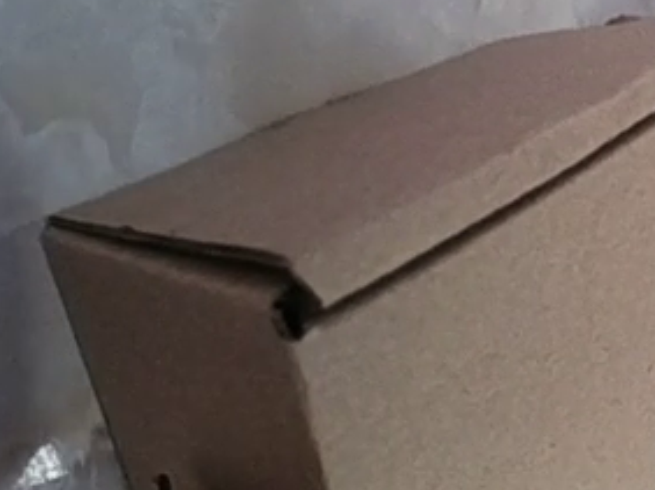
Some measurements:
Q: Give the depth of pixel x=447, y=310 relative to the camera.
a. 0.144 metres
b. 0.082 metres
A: b. 0.082 metres
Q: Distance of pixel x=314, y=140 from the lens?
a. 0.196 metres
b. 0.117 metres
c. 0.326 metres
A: b. 0.117 metres
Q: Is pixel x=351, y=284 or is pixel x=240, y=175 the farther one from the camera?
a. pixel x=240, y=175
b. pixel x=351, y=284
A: a. pixel x=240, y=175
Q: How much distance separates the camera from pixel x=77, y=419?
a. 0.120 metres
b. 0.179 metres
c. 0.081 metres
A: a. 0.120 metres
